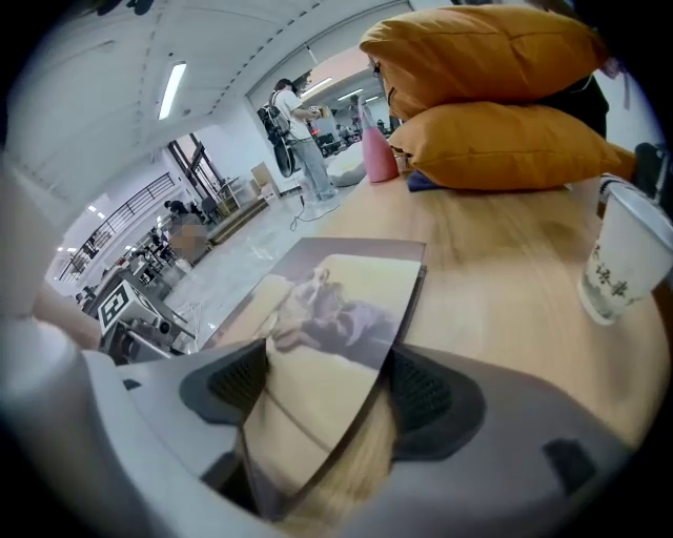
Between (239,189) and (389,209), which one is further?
(239,189)

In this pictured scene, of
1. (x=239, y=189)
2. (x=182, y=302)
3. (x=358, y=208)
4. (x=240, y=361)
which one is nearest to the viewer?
(x=240, y=361)

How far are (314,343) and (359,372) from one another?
31mm

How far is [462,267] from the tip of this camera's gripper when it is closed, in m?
0.15

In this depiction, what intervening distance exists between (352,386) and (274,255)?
1452 millimetres

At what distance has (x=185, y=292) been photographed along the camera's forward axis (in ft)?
6.25

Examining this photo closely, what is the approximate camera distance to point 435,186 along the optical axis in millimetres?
235

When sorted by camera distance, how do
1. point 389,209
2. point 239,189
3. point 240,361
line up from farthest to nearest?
point 239,189, point 389,209, point 240,361

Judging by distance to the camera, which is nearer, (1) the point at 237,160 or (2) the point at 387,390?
(2) the point at 387,390

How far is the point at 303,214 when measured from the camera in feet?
6.34

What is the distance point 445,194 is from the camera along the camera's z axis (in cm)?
21.6

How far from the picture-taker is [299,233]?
5.060 feet

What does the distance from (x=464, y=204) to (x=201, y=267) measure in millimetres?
3348

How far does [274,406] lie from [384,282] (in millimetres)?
101

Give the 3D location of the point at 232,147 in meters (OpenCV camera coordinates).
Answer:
(-2.360, -3.021, 2.993)

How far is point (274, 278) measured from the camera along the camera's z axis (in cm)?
13.2

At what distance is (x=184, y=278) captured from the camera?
2.50m

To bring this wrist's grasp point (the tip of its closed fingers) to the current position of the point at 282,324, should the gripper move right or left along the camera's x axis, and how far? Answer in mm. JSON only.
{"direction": "left", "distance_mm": 25}

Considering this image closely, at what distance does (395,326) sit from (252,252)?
1903mm

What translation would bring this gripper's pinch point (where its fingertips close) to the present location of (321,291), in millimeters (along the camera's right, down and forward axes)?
(2, -38, 3)

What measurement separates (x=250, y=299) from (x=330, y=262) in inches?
2.97

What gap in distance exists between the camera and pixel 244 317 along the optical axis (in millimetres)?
119

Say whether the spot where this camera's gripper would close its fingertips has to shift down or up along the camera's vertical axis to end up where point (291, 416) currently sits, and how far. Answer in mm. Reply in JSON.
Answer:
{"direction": "down", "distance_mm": 24}

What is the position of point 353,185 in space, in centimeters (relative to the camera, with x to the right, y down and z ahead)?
(34.9, -118.3, 205.8)

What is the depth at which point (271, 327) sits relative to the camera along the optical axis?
10.5 centimetres

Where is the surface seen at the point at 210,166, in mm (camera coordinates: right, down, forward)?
(-3342, -2941, 3423)

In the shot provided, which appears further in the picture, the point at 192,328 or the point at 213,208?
the point at 213,208
